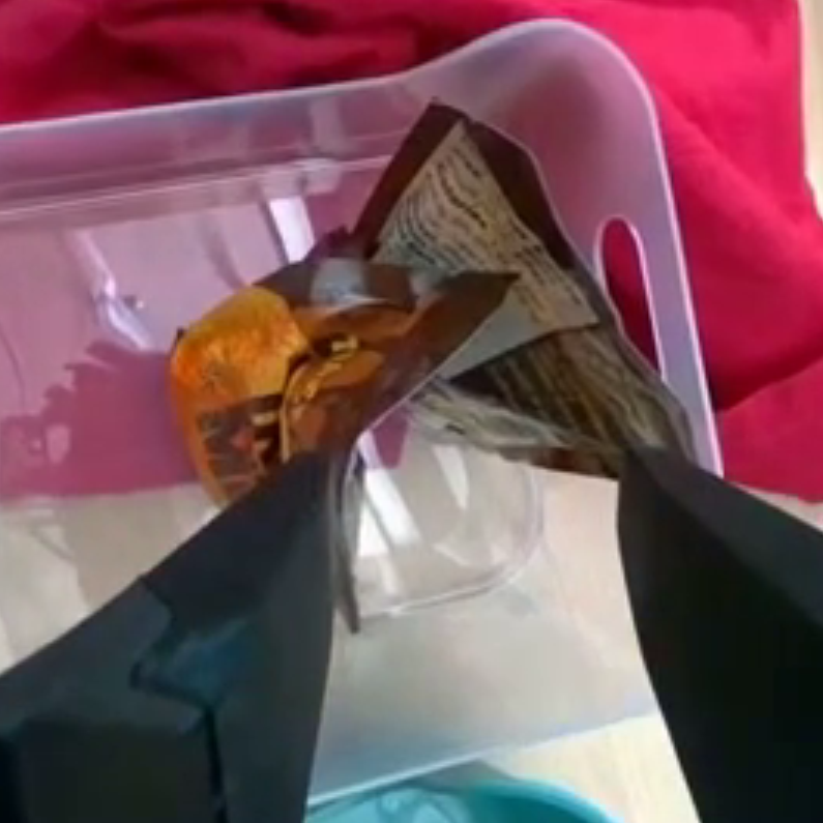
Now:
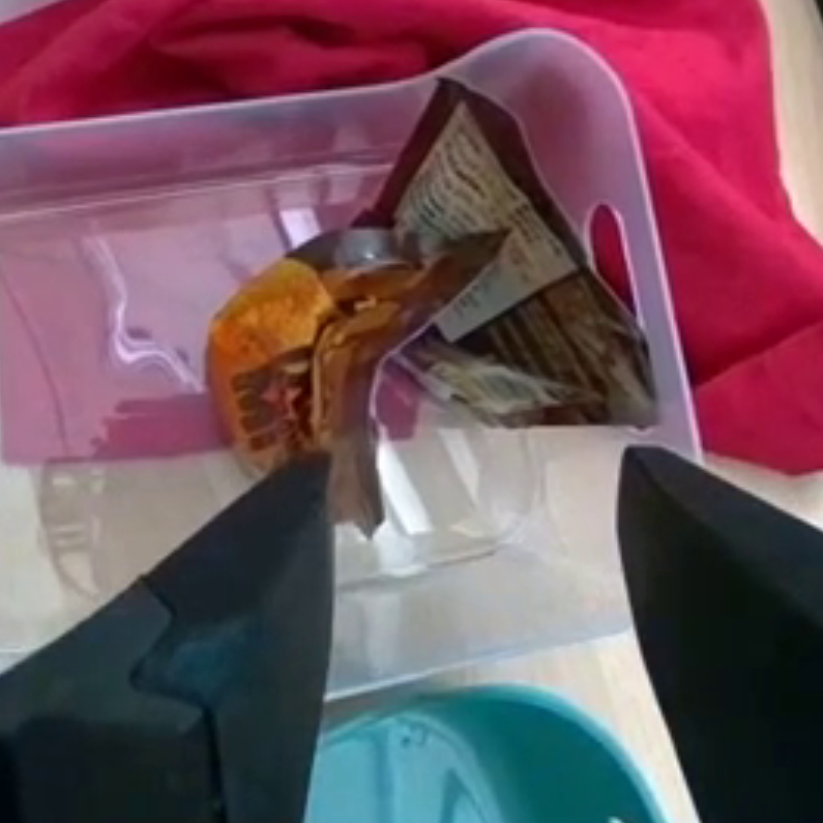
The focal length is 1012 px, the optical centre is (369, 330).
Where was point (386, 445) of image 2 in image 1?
[374, 473]
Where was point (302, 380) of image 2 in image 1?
[271, 433]
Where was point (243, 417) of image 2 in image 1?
[210, 460]
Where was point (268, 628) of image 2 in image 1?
on the gripper
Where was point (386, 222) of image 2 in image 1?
[368, 247]
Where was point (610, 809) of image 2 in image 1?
out of view
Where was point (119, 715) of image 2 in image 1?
on the gripper
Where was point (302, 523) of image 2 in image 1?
on the gripper
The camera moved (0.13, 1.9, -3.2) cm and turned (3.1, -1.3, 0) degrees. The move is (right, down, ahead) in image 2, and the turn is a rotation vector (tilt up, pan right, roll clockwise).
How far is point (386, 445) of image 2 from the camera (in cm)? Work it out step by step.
Match in image 1: (374, 473)
Lens distortion: small
Corrected for the turn = (374, 473) rotated by (-3.1, 1.3, 0) degrees = (397, 529)
Disparity in y = 529 - 445 = 84 px
Pixels from centre = 529 - 330 = 199 px
Depth = (focal length * move down - pixels from centre * move ahead) / disparity = (1012 * 1.9 - 199 * (-3.2)) / 84 = (1922.8 - (-636.8)) / 84 = 2559.6 / 84 = 30.5 cm
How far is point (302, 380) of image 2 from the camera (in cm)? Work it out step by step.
Match in image 1: (271, 433)
Lens distortion: small
Corrected for the turn = (271, 433) rotated by (-3.1, 1.3, 0) degrees = (294, 488)
Disparity in y = 488 - 380 = 108 px
Pixels from centre = 488 - 330 = 158 px
Depth = (focal length * move down - pixels from centre * move ahead) / disparity = (1012 * 1.9 - 158 * (-3.2)) / 108 = (1922.8 - (-505.6)) / 108 = 2428.4 / 108 = 22.5 cm
